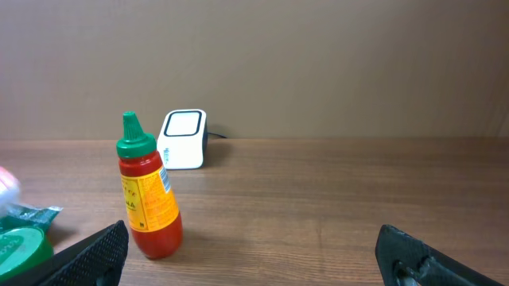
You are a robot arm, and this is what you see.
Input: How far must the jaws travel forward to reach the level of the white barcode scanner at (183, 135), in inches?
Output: 15.8 inches
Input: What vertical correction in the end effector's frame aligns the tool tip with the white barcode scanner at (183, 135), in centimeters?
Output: down 13.0 centimeters
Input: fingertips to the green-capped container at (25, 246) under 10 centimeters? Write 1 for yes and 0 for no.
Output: 0
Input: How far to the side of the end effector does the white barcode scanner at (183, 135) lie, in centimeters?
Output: left 14.0 centimeters
